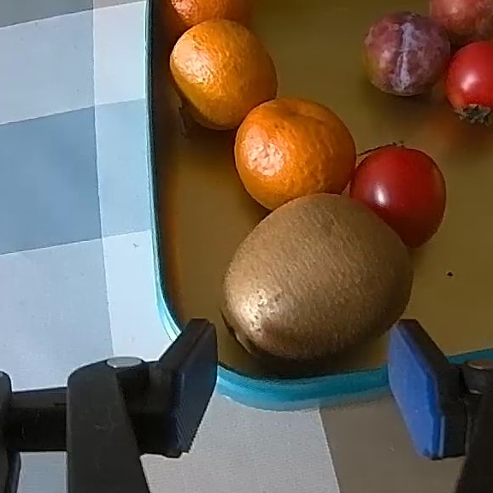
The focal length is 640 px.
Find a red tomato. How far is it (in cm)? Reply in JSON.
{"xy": [396, 181], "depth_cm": 21.7}
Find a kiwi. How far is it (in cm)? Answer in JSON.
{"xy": [320, 278], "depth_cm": 17.7}
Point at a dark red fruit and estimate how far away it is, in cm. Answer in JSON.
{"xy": [406, 46], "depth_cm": 25.1}
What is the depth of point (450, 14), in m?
0.27
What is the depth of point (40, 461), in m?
0.18
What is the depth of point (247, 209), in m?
0.24
